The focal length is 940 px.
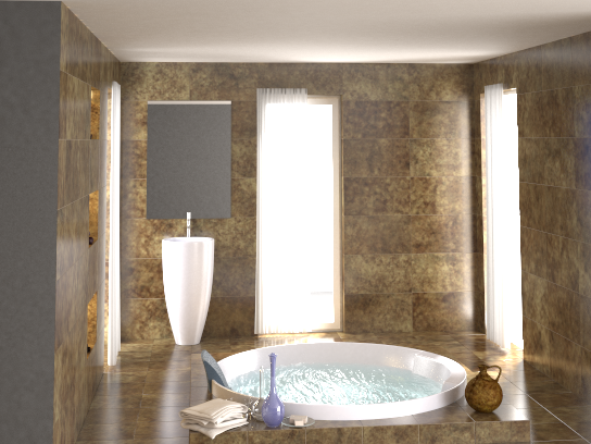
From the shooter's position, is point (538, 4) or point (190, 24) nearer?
point (538, 4)

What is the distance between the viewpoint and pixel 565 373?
7024 millimetres

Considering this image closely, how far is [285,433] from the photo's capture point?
570cm

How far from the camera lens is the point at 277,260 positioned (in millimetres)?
8797

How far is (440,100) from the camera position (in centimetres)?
888

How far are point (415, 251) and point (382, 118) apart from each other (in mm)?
1284

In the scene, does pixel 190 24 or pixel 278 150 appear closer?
pixel 190 24

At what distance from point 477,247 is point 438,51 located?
2.19 metres

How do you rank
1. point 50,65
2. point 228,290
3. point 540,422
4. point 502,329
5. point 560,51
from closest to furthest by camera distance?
point 50,65, point 540,422, point 560,51, point 502,329, point 228,290

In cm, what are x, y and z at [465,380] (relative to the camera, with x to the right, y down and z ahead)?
(112, 102, 646)

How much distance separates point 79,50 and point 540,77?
141 inches

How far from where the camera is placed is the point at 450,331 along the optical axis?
9.04 meters

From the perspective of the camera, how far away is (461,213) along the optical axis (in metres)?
9.00

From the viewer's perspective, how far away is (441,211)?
8972 mm

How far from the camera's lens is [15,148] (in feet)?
15.7

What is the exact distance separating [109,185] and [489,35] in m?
3.73

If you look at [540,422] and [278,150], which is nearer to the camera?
[540,422]

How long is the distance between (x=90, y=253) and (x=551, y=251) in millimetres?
3359

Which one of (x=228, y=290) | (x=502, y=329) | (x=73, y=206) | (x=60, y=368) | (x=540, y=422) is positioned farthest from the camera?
(x=228, y=290)

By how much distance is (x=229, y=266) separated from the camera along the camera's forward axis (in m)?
8.81

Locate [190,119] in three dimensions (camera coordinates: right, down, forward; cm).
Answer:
(-97, -95, 864)

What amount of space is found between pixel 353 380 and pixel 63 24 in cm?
342

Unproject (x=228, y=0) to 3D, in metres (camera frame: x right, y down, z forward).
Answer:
(-0.35, -1.14, 4.76)
